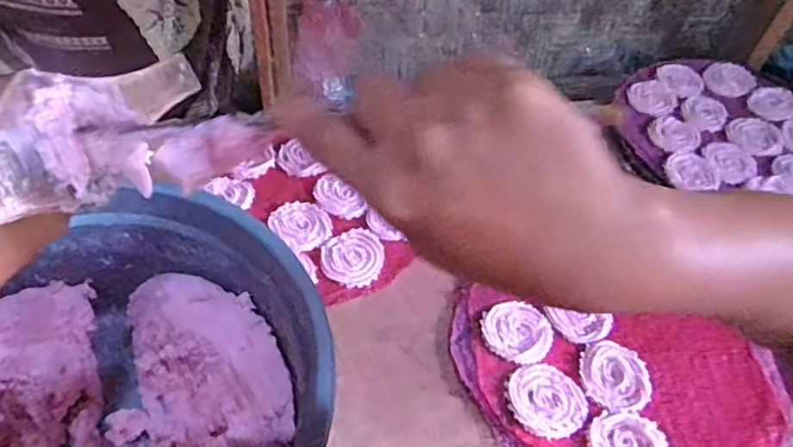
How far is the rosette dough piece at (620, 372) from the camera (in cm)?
66.2
